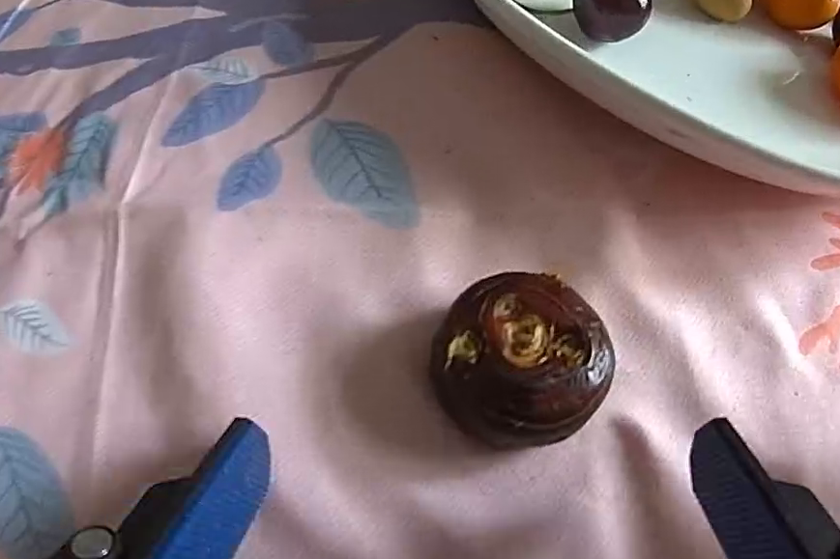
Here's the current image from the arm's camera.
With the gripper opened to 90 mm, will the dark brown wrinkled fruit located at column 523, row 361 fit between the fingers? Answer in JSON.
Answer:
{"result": true}
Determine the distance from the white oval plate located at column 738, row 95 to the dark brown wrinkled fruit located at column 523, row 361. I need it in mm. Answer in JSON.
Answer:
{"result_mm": 140}
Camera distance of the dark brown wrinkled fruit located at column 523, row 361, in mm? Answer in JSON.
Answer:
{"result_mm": 121}
